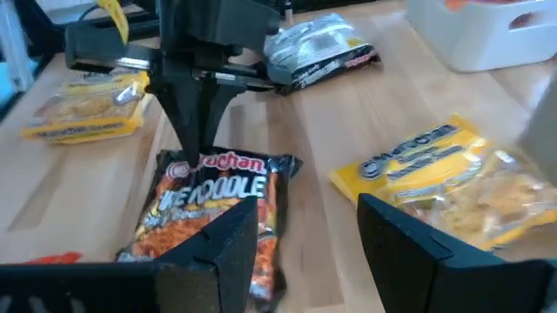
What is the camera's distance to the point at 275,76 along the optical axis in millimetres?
274

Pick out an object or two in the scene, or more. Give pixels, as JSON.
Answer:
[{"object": "packet", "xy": [213, 209]}]

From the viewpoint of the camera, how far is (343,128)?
0.304m

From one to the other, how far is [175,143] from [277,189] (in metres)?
0.149

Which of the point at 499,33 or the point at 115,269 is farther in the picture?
the point at 499,33

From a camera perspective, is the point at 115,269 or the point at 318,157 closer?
the point at 115,269

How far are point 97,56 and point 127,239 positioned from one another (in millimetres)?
155

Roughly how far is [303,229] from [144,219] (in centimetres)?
13.0

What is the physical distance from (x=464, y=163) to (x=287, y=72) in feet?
0.587

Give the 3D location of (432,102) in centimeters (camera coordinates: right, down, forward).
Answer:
(16.6, -6.1, 31.3)

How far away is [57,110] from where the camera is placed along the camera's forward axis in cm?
32.3

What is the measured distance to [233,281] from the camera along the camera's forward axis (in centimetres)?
7.1

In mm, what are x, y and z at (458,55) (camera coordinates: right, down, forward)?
(204, -119, 327)

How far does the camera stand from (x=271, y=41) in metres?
0.391

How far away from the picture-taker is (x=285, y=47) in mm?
368

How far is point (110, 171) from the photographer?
11.93 inches

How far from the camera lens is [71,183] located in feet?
0.982

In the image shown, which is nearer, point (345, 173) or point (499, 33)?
point (345, 173)
